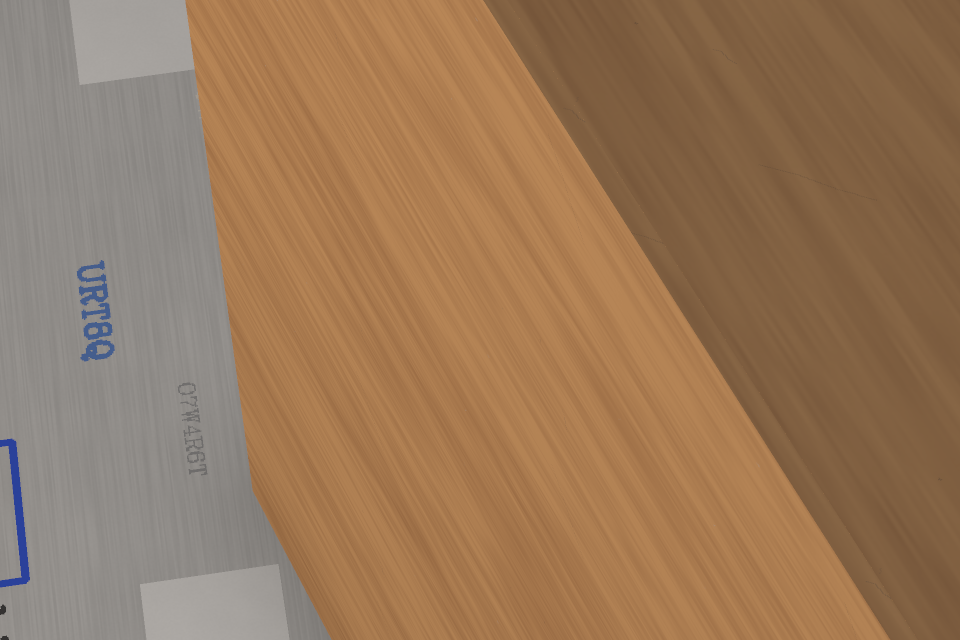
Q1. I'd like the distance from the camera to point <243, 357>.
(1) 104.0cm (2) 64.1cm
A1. 1

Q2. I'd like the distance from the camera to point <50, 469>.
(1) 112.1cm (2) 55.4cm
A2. 1

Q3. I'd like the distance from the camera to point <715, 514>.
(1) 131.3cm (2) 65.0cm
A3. 2

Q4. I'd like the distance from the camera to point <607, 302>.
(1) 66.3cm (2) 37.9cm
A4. 1

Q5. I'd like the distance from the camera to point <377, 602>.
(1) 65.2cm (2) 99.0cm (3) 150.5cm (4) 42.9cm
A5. 2

